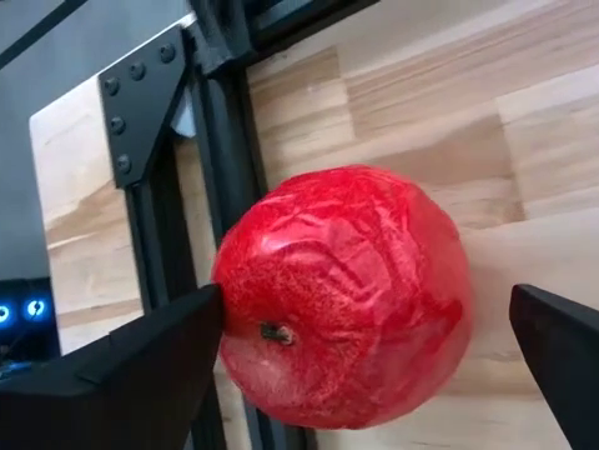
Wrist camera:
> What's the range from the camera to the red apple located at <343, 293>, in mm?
About 92 mm from the camera.
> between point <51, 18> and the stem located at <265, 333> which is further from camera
Point <51, 18> sits farther back.
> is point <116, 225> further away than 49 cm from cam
no
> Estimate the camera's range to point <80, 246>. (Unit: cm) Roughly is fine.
I'd say 26 cm.
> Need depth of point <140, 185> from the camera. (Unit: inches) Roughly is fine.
I'd say 8 in.
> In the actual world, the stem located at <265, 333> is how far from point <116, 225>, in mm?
Around 165 mm.
